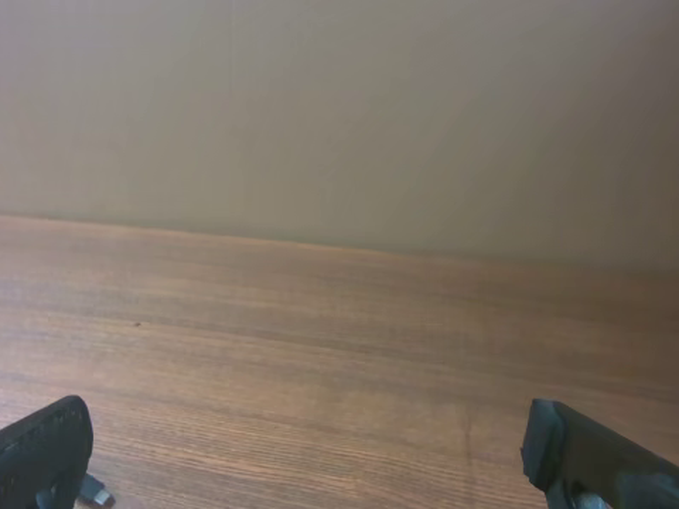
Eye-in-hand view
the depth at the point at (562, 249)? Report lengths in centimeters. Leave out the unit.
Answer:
61.5
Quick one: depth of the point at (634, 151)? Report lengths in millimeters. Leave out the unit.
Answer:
556
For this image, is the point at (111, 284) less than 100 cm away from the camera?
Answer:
yes
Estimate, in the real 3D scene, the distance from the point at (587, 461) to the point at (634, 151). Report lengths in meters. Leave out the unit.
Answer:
0.589
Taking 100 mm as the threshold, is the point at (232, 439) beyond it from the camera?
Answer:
yes
